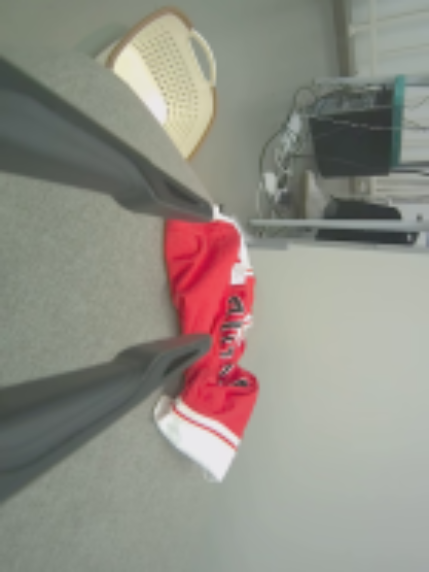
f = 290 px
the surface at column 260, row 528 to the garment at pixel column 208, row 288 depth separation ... 342 mm
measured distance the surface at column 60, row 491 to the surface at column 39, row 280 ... 161 mm
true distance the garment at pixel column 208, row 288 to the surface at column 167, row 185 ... 217 mm
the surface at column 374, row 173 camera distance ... 1824 mm
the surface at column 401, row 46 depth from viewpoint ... 2191 mm
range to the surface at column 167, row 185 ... 85 mm
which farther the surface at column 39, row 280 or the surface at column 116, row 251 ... the surface at column 116, row 251
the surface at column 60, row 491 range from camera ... 218 mm
